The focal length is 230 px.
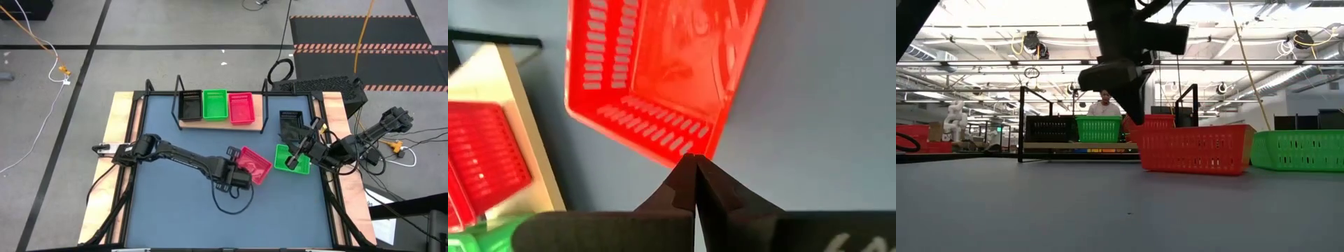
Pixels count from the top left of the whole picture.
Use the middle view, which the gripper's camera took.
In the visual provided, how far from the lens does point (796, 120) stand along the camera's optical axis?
149 millimetres

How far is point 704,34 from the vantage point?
0.164 m

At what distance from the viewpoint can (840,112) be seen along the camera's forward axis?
136mm

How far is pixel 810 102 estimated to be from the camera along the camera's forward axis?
0.467ft

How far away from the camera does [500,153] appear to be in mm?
218

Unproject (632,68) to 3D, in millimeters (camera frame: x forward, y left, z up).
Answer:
(197, 35, 52)

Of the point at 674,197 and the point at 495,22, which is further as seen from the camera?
the point at 495,22

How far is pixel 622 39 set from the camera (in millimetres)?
180

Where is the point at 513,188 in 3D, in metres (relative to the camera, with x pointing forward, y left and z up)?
(0.222, 0.159, -0.059)

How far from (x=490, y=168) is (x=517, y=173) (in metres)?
0.025

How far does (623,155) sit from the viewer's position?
23.2 centimetres

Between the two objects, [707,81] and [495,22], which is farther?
[495,22]

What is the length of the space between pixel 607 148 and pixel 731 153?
0.133 m

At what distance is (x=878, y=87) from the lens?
125mm

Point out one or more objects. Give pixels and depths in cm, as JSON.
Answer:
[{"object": "loose red basket", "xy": [666, 67], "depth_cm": 18.5}]

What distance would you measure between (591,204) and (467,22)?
1.015ft

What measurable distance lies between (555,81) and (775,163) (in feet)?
0.789

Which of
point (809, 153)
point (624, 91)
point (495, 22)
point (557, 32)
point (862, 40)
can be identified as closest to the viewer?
point (862, 40)
